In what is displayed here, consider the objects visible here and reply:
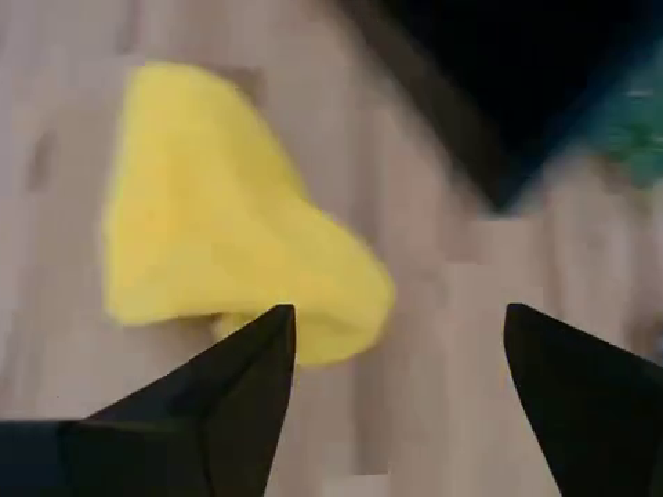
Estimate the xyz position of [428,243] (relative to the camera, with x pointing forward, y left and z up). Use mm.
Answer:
(299, -66, 3)

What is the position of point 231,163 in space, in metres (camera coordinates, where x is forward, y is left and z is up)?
(0.285, 0.062, 0.053)

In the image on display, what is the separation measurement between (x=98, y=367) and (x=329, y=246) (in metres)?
0.148

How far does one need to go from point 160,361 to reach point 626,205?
0.339 m

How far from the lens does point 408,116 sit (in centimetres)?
32.3

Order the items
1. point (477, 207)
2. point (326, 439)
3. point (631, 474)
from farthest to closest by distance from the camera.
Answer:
point (477, 207), point (326, 439), point (631, 474)

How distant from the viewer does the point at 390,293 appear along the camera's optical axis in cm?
27.6

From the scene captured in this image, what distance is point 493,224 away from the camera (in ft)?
1.006

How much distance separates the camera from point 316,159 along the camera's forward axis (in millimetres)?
307

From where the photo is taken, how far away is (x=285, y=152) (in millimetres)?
307

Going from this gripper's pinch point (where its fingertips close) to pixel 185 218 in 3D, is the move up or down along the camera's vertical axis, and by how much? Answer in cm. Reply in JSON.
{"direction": "up", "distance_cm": 3.7}

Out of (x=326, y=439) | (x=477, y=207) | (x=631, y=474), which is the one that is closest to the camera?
(x=631, y=474)

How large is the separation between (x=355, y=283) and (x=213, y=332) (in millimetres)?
89

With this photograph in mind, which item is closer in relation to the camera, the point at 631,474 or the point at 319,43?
the point at 631,474

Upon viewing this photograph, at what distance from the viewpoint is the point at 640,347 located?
29.3 cm

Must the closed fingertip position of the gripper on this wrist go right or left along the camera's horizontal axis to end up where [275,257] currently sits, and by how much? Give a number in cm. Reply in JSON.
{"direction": "left", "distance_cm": 5.2}

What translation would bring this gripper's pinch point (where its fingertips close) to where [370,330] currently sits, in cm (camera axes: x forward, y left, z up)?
(15.5, -0.4, -2.9)

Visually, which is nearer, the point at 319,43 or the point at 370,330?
the point at 370,330

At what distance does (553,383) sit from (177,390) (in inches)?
2.61

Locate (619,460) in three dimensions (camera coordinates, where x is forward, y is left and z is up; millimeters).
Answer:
(64, -44, -32)

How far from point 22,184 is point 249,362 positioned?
0.916 ft

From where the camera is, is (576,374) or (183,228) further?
(183,228)

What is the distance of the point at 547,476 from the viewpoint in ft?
0.873

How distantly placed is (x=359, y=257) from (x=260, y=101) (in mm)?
131

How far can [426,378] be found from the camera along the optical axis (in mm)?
276

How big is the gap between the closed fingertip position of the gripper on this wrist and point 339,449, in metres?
0.183

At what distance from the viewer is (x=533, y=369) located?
89mm
